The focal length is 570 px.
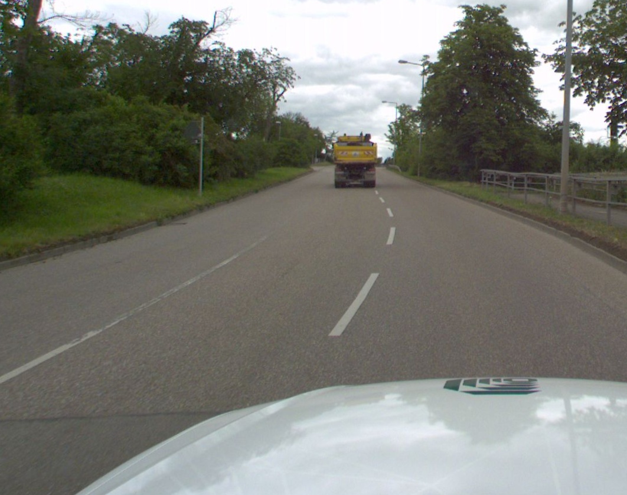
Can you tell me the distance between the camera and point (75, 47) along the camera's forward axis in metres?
45.1

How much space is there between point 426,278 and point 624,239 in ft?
11.9

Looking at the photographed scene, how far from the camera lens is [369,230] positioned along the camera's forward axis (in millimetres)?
13968

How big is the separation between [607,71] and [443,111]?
16.9 meters

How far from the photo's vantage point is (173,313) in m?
7.00

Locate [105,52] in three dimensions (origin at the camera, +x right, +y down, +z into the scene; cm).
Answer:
(-1623, -1602, 5228)

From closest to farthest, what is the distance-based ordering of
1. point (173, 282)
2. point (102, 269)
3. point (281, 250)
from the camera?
point (173, 282) < point (102, 269) < point (281, 250)

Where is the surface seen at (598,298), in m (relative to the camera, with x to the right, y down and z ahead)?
(3.21, 0.63, 6.06)

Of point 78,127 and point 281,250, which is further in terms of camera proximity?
point 78,127

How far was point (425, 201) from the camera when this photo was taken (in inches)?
918

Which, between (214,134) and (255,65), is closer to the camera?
(214,134)

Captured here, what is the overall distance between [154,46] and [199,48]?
227 inches

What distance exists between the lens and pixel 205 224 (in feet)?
56.8

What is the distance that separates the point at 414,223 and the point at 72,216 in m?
7.76

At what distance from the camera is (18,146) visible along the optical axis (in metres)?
14.7

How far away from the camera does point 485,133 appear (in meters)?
31.6

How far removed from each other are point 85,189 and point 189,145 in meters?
6.51

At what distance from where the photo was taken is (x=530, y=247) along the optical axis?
32.3ft

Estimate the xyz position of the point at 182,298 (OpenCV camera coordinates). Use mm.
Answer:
(-1422, 556, 7753)

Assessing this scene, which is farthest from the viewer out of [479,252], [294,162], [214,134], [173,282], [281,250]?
[294,162]

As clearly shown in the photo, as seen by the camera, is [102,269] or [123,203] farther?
[123,203]

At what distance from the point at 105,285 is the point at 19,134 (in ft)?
23.3

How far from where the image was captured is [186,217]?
19685 mm
